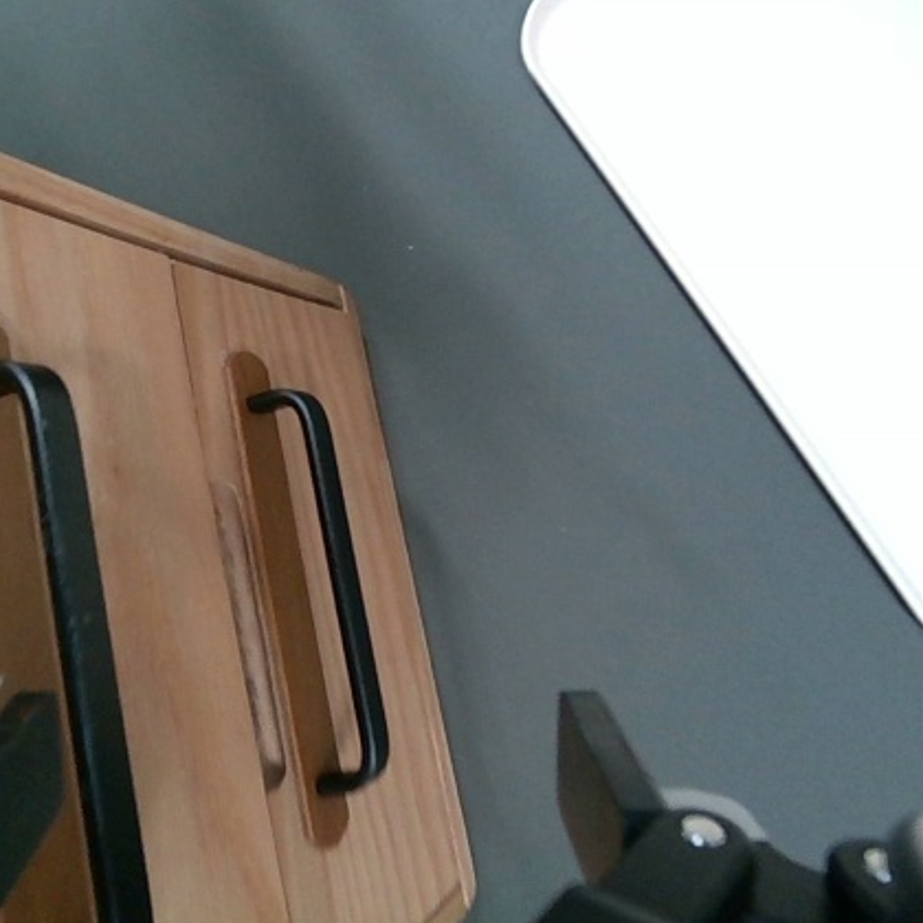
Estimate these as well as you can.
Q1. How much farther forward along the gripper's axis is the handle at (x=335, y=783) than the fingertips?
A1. Still 6.7 in.

